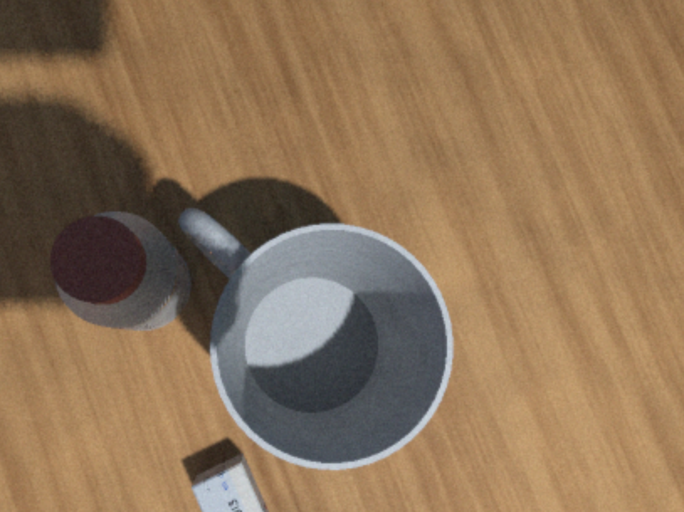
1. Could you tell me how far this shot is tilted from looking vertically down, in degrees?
Approximately 10 deg.
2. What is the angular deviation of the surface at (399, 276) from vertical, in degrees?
Approximately 3 deg.
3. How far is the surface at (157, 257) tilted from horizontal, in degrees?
Approximately 64 deg.
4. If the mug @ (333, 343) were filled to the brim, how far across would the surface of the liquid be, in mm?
Approximately 79 mm.
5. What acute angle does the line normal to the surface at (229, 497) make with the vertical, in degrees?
Approximately 0 deg.
